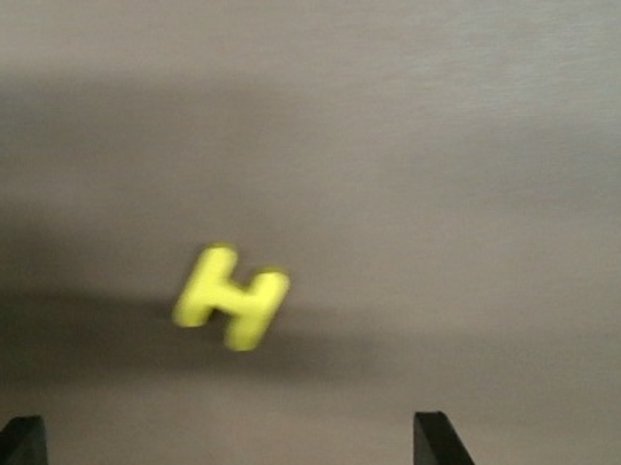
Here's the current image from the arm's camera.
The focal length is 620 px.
> 19 inches: is pixel (x=94, y=124) farther than that from the camera?
[A] Yes
[B] No
[B] No
> 16 inches: is pixel (x=251, y=206) farther than that from the camera?
[A] Yes
[B] No
[B] No
> 20 inches: is pixel (x=496, y=8) farther than that from the camera?
[A] No
[B] Yes
[A] No
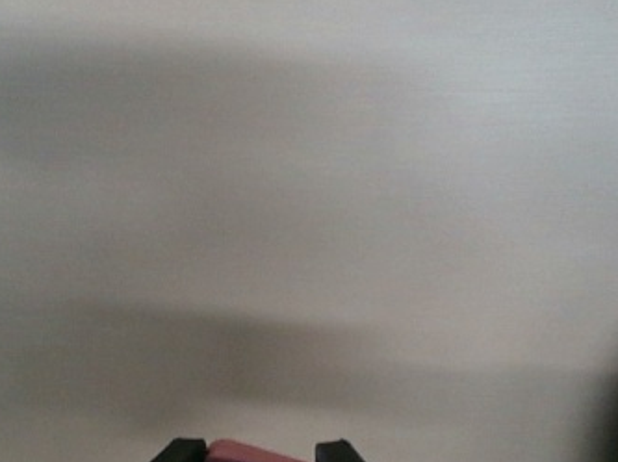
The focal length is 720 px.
> 5 inches: is pixel (x=179, y=318) farther than that from the camera?
[A] No
[B] Yes
[B] Yes
> 10 inches: is pixel (x=91, y=49) farther than that from the camera?
[A] No
[B] Yes
[A] No
> 20 inches: is pixel (x=515, y=54) farther than that from the camera?
[A] No
[B] Yes
[A] No
